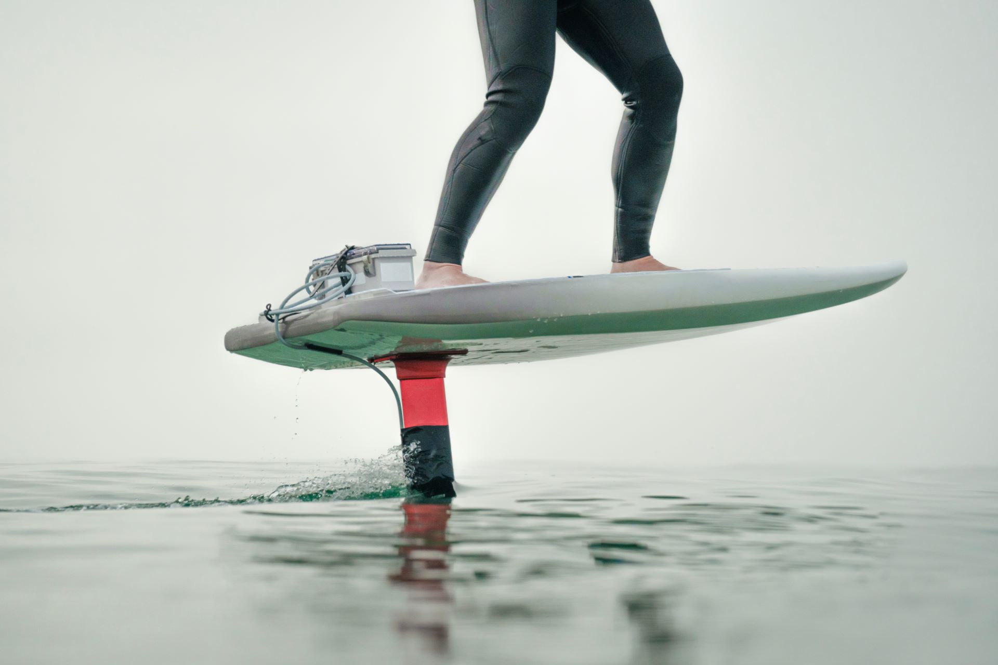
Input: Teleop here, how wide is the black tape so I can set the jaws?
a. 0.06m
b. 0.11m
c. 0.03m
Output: b
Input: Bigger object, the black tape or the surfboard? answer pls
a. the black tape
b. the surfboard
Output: b
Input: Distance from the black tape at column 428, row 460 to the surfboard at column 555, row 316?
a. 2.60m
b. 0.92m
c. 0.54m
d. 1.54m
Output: c
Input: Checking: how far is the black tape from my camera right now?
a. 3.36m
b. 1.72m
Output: a
